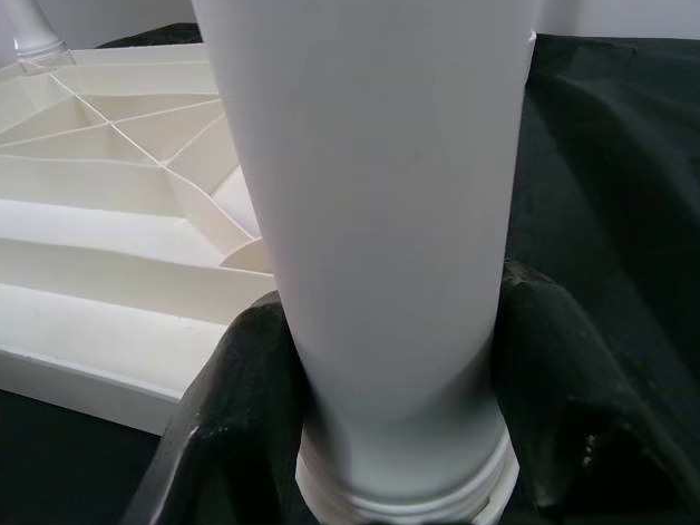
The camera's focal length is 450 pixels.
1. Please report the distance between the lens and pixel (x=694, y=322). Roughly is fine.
From the viewpoint of this photo, pixel (x=694, y=322) is 7 in away.
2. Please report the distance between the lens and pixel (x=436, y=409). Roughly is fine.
From the viewpoint of this photo, pixel (x=436, y=409) is 3 in away.
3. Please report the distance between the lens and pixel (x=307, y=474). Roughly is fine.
From the viewpoint of this photo, pixel (x=307, y=474) is 3 in away.
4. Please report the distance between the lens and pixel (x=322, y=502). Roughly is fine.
From the viewpoint of this photo, pixel (x=322, y=502) is 3 in away.
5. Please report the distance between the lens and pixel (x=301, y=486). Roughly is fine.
From the viewpoint of this photo, pixel (x=301, y=486) is 3 in away.
